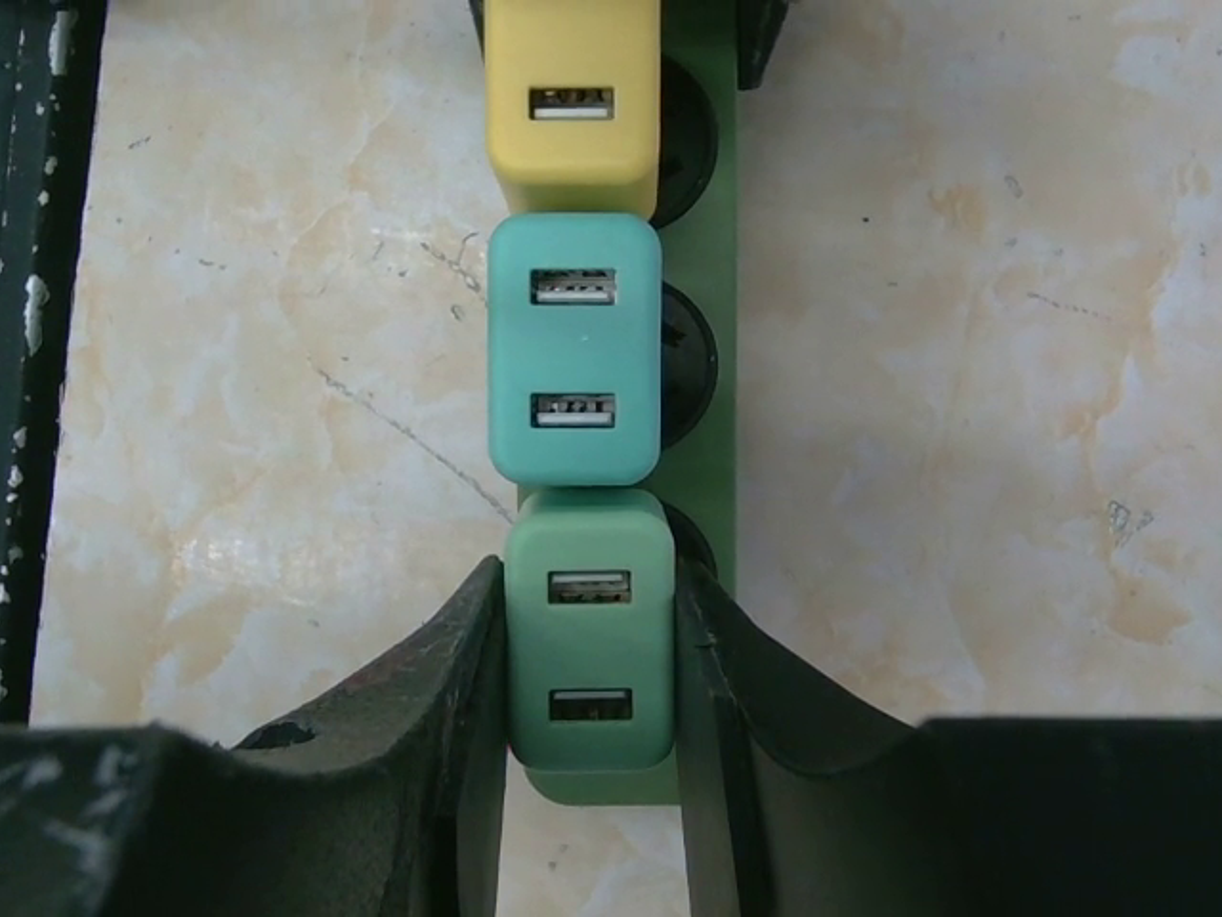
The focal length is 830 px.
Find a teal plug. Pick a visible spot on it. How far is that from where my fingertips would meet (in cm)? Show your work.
Where the fingertips would meet: at (601, 578), depth ~ 14.9 cm
Teal plug: at (573, 262), depth ~ 11.9 cm
Ahead = object depth - fingertip depth = 11.9 - 14.9 = -3.0 cm
Right of the fingertips ~ -0.3 cm
Down from the fingertips ~ -4.9 cm
Total distance = sqrt(ahead**2 + right**2 + down**2) = sqrt((-3.0)**2 + (-0.3)**2 + (-4.9)**2) = 5.8 cm
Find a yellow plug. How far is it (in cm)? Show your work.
Position in the image: (569, 48)
Edges: (487, 109), (657, 109)
Size in the image = 657 - 487 = 170 px
Actual size ~ 2.4 cm
Distance from the camera = focal length * actual size / size in the image = 830 * 2.4 / 170 = 11.7 cm
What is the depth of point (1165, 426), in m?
0.204
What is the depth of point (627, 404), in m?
0.121
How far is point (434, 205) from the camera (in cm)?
19.7
